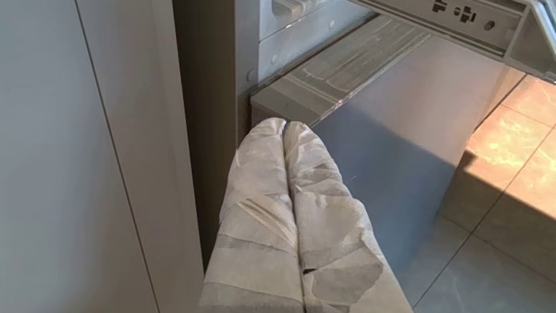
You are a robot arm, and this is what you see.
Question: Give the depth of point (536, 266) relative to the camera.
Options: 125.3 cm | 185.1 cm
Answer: 125.3 cm

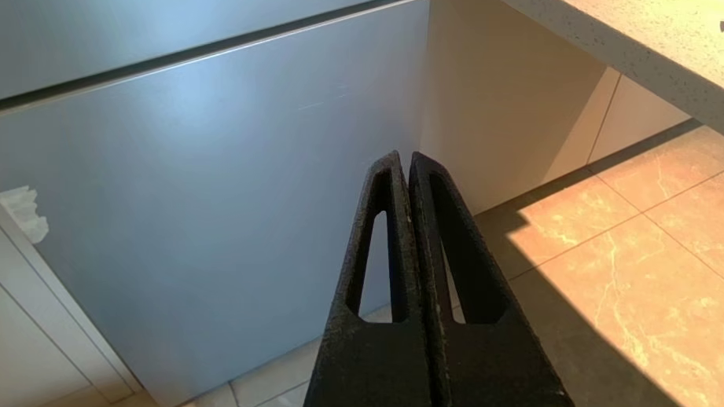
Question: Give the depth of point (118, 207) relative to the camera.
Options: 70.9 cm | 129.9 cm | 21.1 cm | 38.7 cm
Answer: 70.9 cm

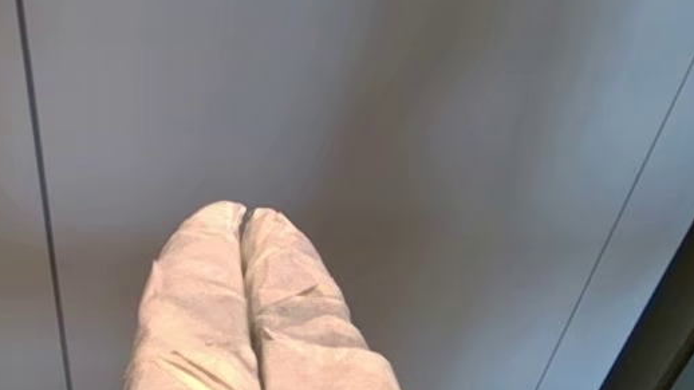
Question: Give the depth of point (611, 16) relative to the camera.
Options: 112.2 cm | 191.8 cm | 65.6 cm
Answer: 65.6 cm

